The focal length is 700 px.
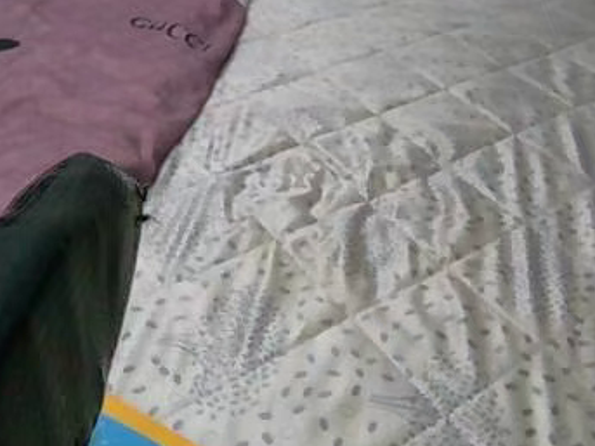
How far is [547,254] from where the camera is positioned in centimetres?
59.0

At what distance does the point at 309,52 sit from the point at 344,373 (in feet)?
1.409

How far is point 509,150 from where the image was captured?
69.0 cm

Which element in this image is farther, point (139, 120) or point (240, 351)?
point (139, 120)

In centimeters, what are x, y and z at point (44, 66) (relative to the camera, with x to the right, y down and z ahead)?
(-25.8, -15.9, 71.0)

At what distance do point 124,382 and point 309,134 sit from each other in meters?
0.312

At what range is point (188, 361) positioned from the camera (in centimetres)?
50.1

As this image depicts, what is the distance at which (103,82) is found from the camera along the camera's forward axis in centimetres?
69.3

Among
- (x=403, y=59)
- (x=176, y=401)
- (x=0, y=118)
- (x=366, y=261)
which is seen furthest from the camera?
(x=403, y=59)

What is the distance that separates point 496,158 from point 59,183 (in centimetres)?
63.6

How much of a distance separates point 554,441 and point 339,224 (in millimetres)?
237

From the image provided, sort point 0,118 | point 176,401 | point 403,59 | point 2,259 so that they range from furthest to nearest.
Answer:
point 403,59 > point 0,118 > point 176,401 > point 2,259

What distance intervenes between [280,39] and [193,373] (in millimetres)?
462

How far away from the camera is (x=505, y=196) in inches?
25.15

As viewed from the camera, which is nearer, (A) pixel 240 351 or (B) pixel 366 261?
(A) pixel 240 351

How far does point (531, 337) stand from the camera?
0.527m

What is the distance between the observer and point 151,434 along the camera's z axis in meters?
0.449

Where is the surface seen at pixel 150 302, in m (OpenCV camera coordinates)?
(-0.110, 0.059, 0.536)

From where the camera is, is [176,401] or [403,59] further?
[403,59]

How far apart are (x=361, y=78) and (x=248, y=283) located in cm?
31.8

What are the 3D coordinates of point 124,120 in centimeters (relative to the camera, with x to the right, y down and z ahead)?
(-16.1, -9.5, 64.9)

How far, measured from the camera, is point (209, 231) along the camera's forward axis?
23.26 inches

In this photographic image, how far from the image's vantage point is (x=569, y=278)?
22.51 inches
